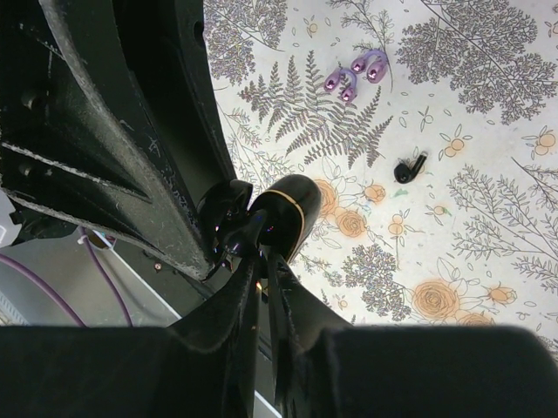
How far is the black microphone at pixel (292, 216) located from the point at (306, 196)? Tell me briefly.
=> My estimate is 11 millimeters.
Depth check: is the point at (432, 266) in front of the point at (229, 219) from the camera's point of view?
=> No.
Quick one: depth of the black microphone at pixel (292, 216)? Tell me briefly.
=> 140 millimeters from the camera.
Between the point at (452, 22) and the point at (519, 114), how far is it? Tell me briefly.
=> approx 88 millimeters
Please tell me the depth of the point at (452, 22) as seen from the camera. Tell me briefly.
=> Somewhere near 297 millimeters.
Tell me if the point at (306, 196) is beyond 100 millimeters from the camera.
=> Yes.
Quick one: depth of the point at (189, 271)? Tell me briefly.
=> I'd estimate 143 millimeters.
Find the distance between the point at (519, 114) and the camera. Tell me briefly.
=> About 294 millimeters from the camera.
